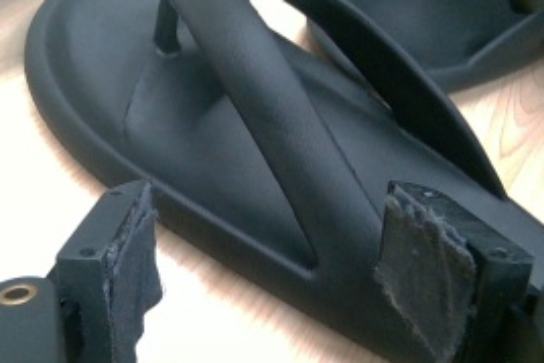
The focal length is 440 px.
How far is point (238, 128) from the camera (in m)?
0.185
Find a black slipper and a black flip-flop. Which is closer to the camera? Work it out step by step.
Black slipper: pixel (439, 5), depth ≈ 26.6 cm
Black flip-flop: pixel (185, 100), depth ≈ 19.2 cm
Compare the depths: 19.2 < 26.6
Closer: black flip-flop
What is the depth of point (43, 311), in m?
0.066
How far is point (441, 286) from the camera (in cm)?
8.3
